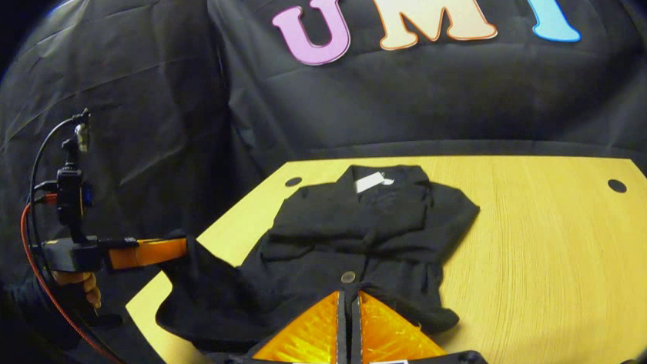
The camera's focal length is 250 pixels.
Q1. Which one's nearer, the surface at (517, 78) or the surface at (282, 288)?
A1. surface at (282, 288)

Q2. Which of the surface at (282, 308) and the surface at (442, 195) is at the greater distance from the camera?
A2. surface at (442, 195)

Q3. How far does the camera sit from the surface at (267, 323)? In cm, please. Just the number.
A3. 26.7

